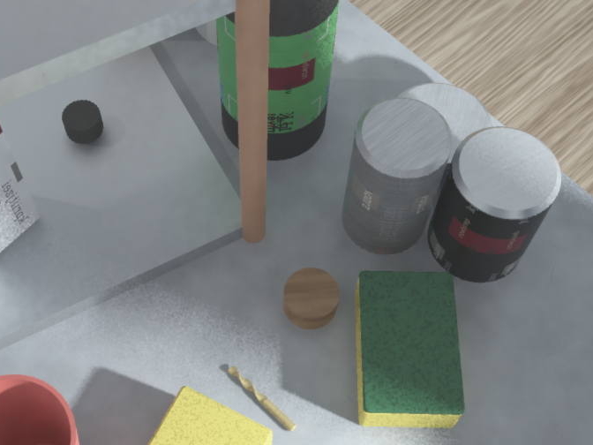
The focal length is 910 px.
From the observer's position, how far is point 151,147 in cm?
72.7

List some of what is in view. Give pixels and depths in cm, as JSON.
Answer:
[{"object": "can", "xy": [492, 203], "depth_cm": 60.6}, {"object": "cap", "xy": [82, 121], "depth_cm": 71.5}]

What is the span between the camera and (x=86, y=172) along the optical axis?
714mm

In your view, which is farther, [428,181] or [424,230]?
[424,230]

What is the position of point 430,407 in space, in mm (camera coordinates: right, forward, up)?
(90, 612, -124)

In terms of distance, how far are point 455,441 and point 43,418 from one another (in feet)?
0.929

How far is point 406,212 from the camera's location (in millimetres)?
646

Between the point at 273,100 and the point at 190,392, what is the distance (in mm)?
222

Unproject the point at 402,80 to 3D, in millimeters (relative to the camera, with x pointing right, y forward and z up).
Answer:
(92, 790, 123)

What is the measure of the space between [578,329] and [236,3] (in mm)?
374

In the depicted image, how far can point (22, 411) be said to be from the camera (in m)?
0.579

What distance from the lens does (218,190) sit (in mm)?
710

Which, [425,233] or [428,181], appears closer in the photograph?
[428,181]

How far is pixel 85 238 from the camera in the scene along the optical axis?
2.249ft

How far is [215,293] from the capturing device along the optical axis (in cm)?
68.7

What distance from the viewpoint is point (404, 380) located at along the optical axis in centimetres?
62.0

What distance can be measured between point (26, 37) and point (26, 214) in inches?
9.99
